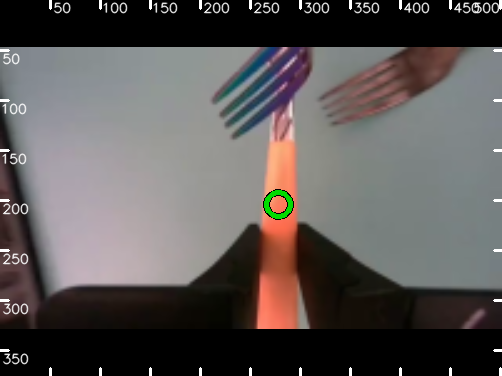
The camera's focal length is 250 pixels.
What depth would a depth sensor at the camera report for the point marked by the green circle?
0.097 m.

